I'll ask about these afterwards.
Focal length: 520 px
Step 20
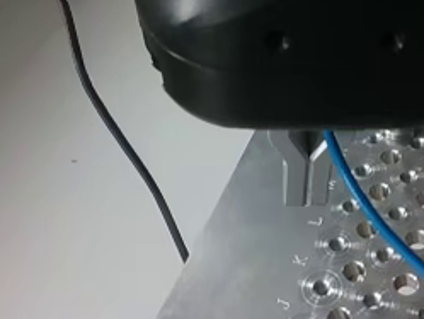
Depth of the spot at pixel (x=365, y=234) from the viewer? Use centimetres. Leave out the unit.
20.9
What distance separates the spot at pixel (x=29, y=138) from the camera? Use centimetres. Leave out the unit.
151.1
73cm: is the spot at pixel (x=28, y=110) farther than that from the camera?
yes
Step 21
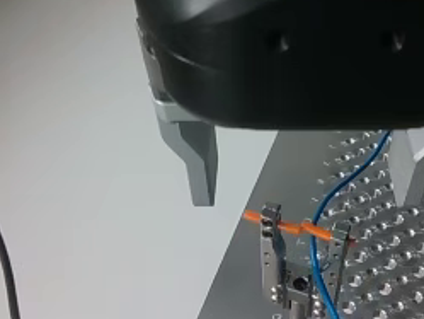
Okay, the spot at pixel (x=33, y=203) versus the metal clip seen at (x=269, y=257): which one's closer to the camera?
metal clip seen at (x=269, y=257)
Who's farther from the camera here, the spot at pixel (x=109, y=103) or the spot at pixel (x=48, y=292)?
spot at pixel (x=109, y=103)
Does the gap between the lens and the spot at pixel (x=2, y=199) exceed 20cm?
yes
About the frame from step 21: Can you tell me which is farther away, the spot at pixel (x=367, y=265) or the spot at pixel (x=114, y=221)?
spot at pixel (x=114, y=221)
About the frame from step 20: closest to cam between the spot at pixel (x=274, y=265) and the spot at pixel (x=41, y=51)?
spot at pixel (x=274, y=265)
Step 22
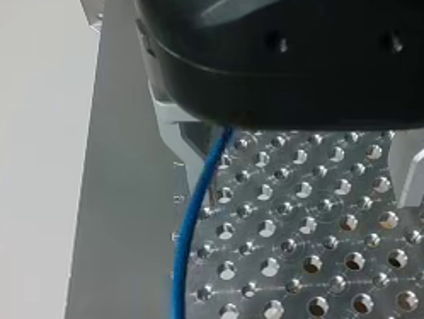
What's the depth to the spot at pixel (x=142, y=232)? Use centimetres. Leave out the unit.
25.5
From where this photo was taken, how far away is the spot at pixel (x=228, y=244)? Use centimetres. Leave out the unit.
24.6
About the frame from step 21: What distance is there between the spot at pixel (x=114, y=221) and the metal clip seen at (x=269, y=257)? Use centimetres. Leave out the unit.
23.1
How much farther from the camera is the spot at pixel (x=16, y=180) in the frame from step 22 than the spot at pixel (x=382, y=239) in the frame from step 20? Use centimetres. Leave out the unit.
8.6
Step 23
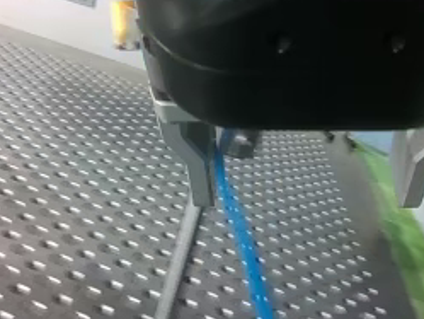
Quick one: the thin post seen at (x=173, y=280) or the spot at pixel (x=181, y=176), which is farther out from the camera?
spot at pixel (x=181, y=176)
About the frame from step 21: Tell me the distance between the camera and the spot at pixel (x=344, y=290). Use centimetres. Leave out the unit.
33.6
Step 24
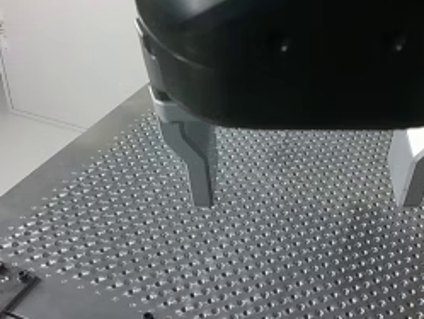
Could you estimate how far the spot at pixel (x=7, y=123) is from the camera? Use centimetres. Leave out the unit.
209.3
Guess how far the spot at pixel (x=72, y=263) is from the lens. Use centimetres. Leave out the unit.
58.2
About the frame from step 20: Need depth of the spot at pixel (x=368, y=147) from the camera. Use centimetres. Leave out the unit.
23.5
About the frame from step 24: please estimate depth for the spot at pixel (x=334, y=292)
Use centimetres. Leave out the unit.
55.2
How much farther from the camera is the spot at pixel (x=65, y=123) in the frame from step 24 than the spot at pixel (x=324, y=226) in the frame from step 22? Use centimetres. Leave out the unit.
181.1
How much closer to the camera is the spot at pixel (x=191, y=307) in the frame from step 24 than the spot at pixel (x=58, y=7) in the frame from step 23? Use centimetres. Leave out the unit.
54.7
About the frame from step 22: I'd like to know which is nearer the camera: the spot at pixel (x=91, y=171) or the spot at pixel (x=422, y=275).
spot at pixel (x=422, y=275)
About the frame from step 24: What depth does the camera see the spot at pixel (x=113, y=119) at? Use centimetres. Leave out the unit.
83.6
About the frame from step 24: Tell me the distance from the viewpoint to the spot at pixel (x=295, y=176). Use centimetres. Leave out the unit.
73.0
